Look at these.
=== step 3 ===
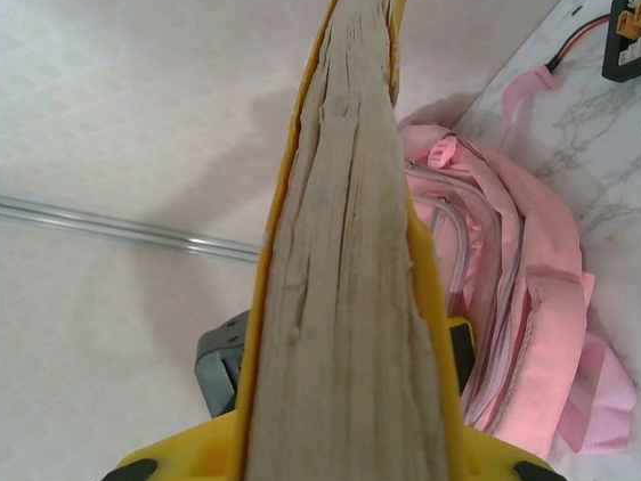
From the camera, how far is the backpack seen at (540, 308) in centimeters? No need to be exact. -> 31
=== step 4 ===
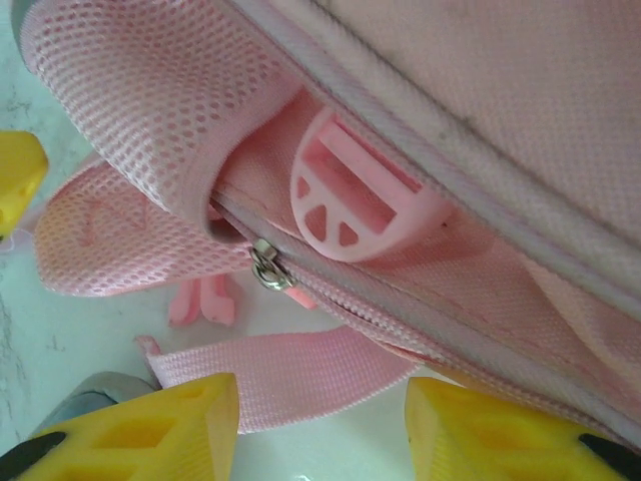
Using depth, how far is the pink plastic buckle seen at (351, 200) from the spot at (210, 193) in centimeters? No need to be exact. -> 4
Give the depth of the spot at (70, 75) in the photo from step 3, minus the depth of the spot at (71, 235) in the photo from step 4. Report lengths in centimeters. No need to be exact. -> 42
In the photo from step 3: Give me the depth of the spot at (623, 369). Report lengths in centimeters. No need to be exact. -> 30
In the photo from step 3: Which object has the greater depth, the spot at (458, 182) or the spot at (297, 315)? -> spot at (458, 182)
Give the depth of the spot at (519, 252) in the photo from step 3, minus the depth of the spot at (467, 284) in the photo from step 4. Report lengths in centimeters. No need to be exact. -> 27
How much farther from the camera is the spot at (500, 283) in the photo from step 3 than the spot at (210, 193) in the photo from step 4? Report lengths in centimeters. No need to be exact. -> 25
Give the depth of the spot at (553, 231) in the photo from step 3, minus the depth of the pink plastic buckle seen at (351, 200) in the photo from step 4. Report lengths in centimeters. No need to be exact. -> 27
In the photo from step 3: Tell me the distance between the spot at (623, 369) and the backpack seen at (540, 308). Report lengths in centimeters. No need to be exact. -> 7
